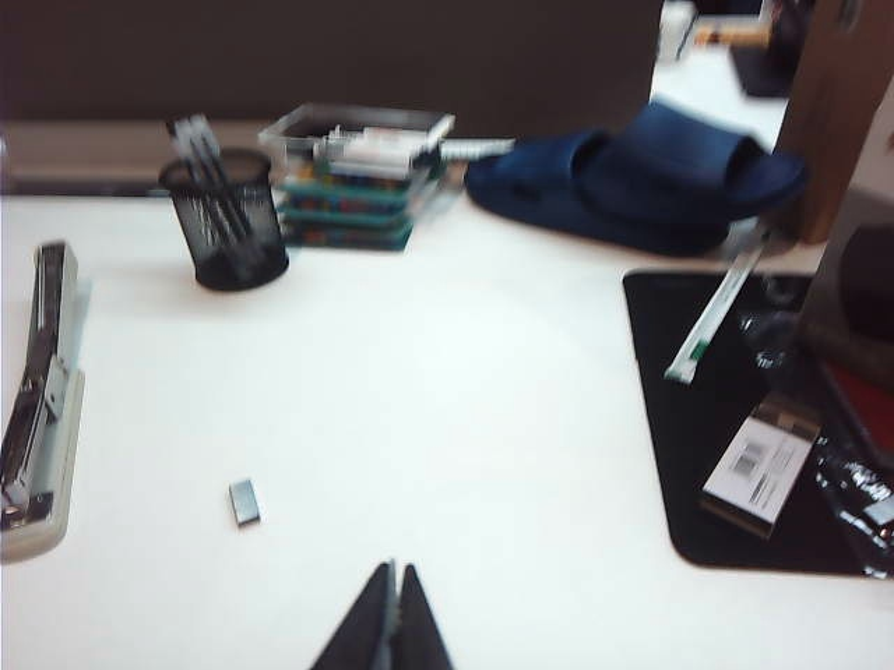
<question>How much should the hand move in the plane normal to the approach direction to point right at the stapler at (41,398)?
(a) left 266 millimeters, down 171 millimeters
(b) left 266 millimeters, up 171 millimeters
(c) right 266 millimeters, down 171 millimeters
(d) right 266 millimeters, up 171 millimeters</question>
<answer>a</answer>
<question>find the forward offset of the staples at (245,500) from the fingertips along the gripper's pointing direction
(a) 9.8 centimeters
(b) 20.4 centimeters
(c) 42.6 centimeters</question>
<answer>b</answer>
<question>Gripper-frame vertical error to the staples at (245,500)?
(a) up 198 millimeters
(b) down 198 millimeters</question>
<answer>b</answer>
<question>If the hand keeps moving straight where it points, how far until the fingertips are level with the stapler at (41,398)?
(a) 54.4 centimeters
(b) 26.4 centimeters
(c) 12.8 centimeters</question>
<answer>b</answer>
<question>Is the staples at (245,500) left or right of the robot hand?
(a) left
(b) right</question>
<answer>a</answer>
